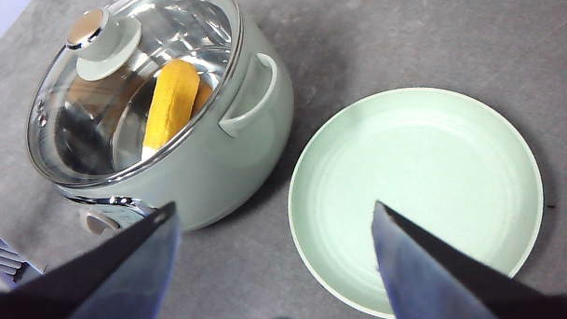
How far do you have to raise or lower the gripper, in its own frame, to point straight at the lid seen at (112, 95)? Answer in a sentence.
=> Shift 2.5 in down.
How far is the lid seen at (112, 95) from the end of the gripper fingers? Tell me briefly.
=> Roughly 15.7 in.
